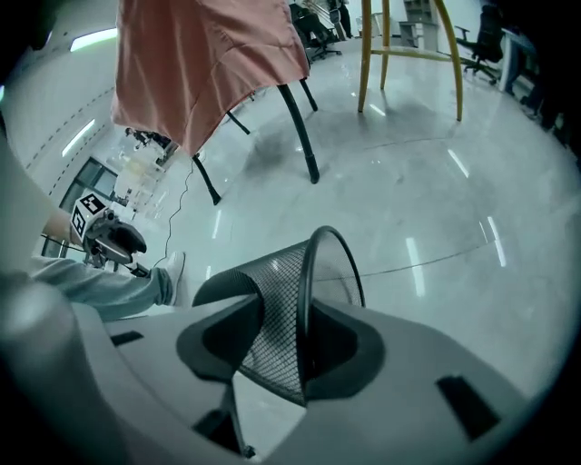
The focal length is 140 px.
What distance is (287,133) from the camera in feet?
2.048

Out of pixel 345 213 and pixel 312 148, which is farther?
pixel 312 148

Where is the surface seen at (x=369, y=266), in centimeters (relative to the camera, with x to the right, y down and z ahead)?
(19.3, 7.9, 28.1)

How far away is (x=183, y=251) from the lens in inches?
24.61

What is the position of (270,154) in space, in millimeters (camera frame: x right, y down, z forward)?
(-69, -368, 602)

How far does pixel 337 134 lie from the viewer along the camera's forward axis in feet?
1.560

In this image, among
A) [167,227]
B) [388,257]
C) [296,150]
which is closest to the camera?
[388,257]

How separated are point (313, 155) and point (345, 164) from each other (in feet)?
0.375

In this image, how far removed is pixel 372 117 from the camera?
43.5 centimetres

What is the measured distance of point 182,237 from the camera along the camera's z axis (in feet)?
2.230

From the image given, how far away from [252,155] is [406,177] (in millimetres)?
690

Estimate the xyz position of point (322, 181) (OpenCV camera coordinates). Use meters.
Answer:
(0.120, -0.165, 0.421)

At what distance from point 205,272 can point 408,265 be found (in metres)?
0.656

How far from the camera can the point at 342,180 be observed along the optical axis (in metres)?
0.391

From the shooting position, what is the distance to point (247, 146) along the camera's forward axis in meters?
0.753

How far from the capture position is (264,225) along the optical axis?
17.87 inches

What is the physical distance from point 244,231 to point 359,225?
373 mm

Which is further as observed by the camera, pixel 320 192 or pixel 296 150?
pixel 296 150

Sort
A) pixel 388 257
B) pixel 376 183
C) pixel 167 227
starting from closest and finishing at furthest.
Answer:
pixel 388 257 → pixel 376 183 → pixel 167 227

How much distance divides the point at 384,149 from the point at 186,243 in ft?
3.168

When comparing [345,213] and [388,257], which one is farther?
[345,213]

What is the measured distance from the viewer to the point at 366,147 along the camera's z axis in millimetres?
396

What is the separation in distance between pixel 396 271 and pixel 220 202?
0.724 m
